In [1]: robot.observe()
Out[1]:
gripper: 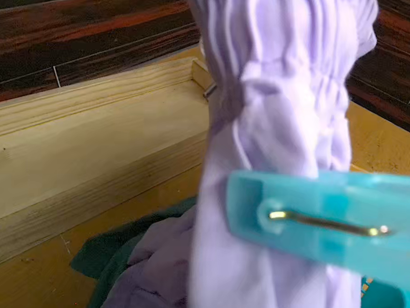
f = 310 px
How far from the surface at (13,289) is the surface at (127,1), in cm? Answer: 53.6
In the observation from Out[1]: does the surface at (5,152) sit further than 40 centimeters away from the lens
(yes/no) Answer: Yes.
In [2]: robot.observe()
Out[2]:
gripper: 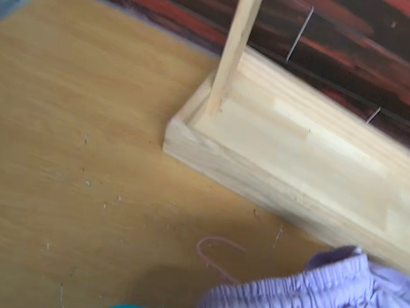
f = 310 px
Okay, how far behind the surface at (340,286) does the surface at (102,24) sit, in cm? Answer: 32.6
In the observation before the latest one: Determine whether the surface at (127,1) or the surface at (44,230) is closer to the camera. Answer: surface at (44,230)
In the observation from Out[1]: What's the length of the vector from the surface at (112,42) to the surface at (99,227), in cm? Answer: 42.2
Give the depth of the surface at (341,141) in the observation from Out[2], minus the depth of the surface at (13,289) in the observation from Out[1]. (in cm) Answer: 11.0
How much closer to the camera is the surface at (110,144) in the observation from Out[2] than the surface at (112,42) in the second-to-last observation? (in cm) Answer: 30.7
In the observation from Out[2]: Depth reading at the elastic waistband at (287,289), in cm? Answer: 23.1
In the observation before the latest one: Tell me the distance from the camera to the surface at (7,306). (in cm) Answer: 41.1
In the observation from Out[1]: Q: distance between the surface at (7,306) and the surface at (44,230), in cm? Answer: 8.1
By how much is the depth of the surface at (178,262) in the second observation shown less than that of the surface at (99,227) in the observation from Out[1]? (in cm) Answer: 10.6
